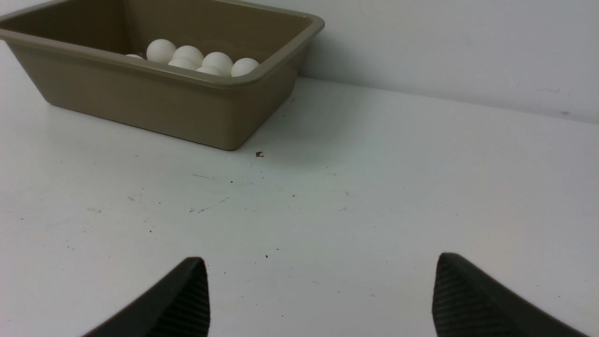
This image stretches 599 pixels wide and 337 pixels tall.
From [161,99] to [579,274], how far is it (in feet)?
1.300

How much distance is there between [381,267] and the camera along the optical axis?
12.53 inches

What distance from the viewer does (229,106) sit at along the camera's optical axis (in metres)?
0.387

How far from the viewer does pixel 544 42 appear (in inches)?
19.73

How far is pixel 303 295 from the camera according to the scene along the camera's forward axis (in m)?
0.294

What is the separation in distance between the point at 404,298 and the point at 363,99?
310mm

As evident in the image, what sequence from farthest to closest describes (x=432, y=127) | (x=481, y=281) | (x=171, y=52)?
(x=171, y=52) → (x=432, y=127) → (x=481, y=281)

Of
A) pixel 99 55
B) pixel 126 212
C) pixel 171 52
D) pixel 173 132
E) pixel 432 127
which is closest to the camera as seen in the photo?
pixel 126 212

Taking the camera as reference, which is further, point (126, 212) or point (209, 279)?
point (126, 212)

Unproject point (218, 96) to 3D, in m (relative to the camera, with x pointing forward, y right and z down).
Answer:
(0.382, -0.081, -0.072)

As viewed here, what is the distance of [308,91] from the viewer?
1.835 ft

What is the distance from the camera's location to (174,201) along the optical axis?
0.367 metres

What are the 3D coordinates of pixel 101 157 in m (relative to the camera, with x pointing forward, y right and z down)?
(0.415, -0.201, -0.019)

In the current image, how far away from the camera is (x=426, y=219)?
14.36 inches

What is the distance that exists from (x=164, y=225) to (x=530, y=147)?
39.0cm

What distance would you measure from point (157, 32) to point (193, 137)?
243 mm

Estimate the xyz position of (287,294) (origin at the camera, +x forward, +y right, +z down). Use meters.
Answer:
(0.294, -0.015, 0.082)

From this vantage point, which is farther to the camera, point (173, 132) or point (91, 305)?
point (173, 132)

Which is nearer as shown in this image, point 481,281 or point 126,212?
point 481,281

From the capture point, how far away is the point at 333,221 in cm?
35.7

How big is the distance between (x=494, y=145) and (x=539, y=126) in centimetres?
8.5

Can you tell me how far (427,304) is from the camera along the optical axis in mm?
295

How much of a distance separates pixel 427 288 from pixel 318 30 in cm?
31.8
